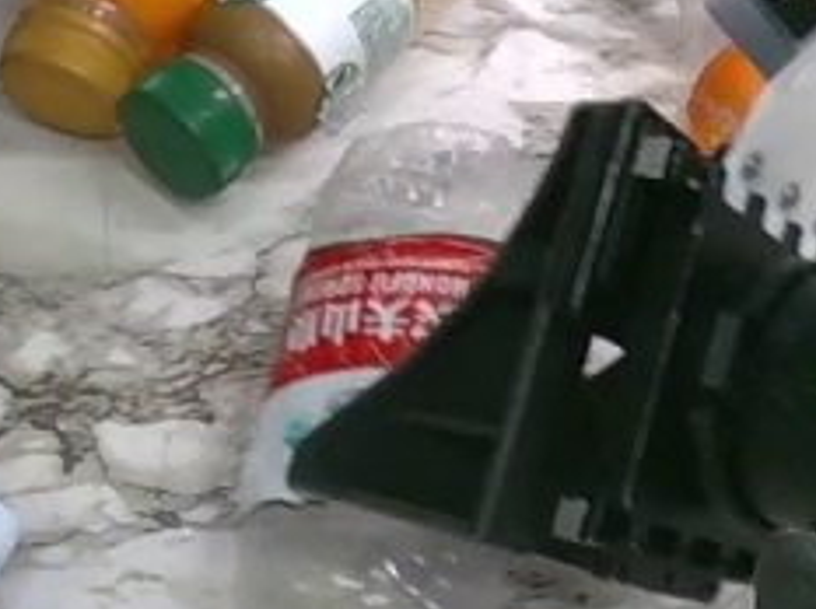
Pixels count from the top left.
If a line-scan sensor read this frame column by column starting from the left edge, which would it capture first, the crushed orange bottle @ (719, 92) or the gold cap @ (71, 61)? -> the gold cap
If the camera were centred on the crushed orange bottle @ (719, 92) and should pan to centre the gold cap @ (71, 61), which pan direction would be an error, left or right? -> right
